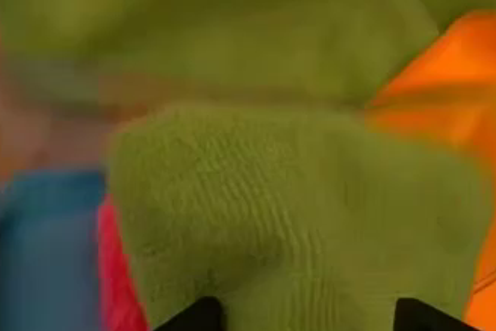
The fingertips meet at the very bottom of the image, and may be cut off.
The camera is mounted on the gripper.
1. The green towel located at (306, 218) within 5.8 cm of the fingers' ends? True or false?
True.
